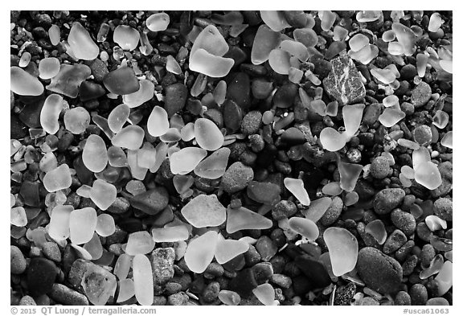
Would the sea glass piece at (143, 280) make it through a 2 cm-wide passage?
yes
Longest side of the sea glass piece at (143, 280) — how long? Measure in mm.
Best guess, 21 mm.
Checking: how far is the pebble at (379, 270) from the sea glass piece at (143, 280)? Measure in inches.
Straight line: 3.9 in.
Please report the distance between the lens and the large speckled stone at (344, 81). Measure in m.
0.361 m, roughly.
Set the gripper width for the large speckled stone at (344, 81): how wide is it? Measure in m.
Looks like 0.016 m.
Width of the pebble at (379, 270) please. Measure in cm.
My estimate is 1.6 cm.
